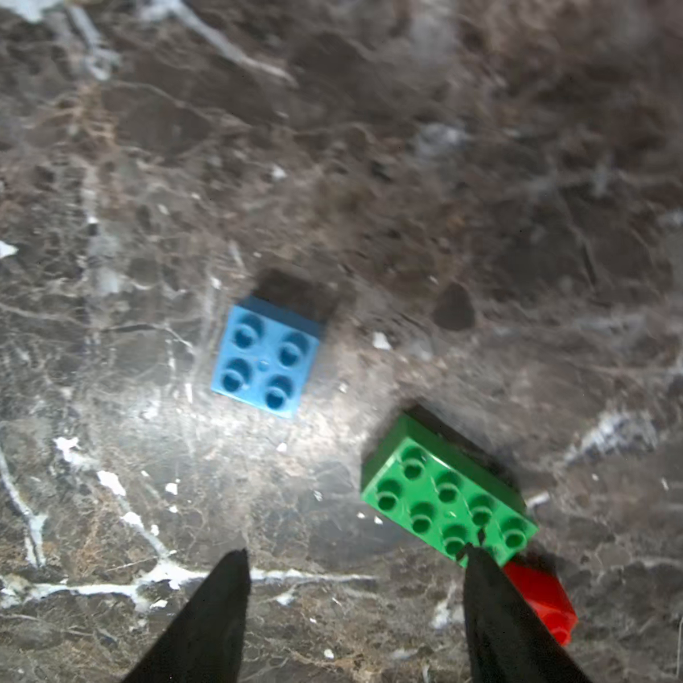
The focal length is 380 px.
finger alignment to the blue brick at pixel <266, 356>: 1.2 in to the left, then 1.0 in up
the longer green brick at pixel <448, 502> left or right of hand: right
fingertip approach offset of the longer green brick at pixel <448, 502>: 1.7 in
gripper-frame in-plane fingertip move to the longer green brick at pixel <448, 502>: 1.4 in to the right, then 1.0 in down
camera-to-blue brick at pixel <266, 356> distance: 5.3 in
